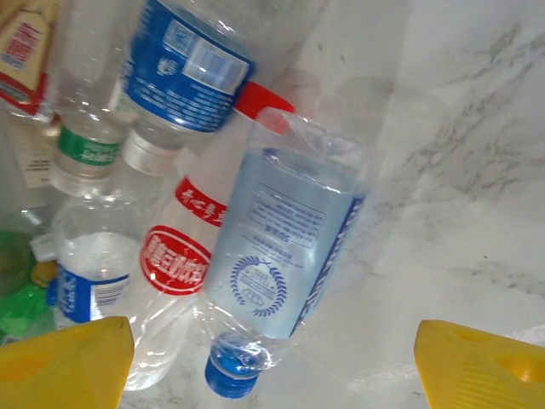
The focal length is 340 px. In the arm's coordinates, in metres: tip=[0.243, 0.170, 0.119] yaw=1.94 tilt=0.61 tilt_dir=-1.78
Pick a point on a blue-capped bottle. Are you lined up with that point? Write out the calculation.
Blue-capped bottle: at (281, 256)
Where the gripper would land if it went straight down: (372, 255)
Offset right in the image ≈ -0.025 m
Offset up in the image ≈ 0.008 m
Image right, in the arm's axes = (cos(yaw), sin(yaw)) = (cos(1.94), sin(1.94)) = (-0.361, 0.933)
Image up, in the arm's axes = (-sin(yaw), cos(yaw)) = (-0.933, -0.361)
Move = offset right * image right + offset up * image up = -0.025 * (-0.361, 0.933) + 0.008 * (-0.933, -0.361) = (0.002, -0.026) m
Target = tip + move = (0.243, 0.170) + (0.002, -0.026) = (0.245, 0.144) m
Length of the move = sqrt(0.002^2 + (-0.026)^2) = 0.026 m
Lined up (within 0.02 m)? 0.026 >= 0.02, so no
